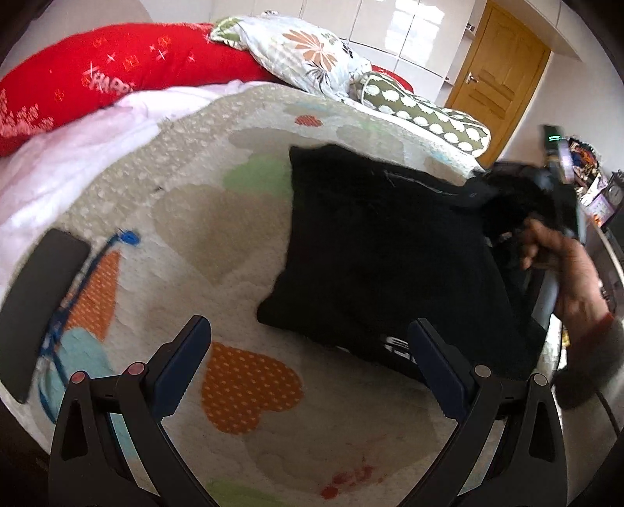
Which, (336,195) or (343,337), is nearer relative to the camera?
(343,337)

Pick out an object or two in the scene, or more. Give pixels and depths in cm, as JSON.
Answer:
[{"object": "heart-patterned quilted bedspread", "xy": [203, 218], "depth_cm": 19.4}, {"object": "black fabric pants", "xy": [382, 250], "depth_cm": 19.6}]

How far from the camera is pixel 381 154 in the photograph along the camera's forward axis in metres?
0.348

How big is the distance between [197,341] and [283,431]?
2.86 inches

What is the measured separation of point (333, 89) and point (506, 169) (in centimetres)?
49.8

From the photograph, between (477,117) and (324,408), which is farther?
(477,117)

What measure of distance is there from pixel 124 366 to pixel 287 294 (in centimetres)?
12.1

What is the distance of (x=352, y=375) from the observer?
0.139m

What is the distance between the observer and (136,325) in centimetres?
12.5

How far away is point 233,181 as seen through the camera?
9.19 inches

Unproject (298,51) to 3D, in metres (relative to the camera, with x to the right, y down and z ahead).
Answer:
(-0.025, -0.501, 0.432)

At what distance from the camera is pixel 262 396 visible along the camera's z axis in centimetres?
12.0

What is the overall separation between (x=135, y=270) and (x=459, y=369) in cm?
20.4

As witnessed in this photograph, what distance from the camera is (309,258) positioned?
0.183m

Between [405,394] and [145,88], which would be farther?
[145,88]

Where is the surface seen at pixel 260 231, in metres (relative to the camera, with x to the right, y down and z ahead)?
(-0.041, -0.020, 0.199)

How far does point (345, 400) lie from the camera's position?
12.8 centimetres

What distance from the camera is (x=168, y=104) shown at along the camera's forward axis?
0.349 meters
